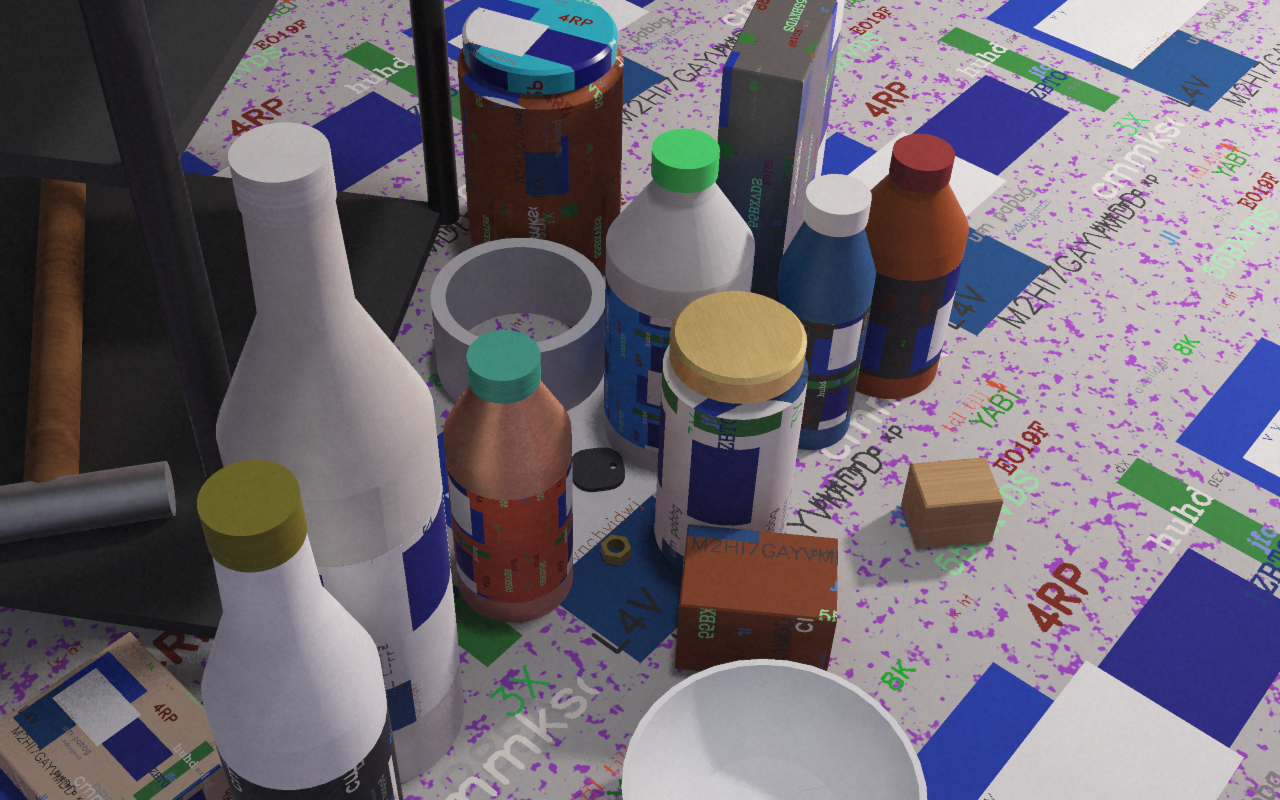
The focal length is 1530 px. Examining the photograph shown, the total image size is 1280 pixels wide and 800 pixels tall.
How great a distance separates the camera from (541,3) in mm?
808

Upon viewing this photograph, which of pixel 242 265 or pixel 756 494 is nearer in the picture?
pixel 756 494

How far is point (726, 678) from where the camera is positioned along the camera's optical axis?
65.0cm

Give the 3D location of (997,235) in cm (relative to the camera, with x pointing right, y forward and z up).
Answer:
(21.4, 91.4, 9.8)

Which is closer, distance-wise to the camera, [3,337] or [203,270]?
[203,270]

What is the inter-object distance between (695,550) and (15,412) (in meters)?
0.363

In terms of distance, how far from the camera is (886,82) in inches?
40.34

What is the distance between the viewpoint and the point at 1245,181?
3.141 ft

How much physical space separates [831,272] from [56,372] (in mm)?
388

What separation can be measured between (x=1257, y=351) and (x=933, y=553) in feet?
0.816

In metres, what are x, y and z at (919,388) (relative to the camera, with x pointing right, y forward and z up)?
(0.149, 0.815, 0.006)

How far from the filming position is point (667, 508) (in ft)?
2.307

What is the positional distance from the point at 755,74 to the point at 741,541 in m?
0.218

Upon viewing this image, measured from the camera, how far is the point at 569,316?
84.4 centimetres

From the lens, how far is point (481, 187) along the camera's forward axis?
2.715 feet

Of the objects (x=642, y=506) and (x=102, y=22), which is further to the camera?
(x=642, y=506)

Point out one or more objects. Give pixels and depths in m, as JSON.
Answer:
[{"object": "bottle", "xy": [287, 654], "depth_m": 0.483}, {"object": "hammer", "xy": [58, 401], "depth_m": 0.751}]

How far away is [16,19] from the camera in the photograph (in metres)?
0.563
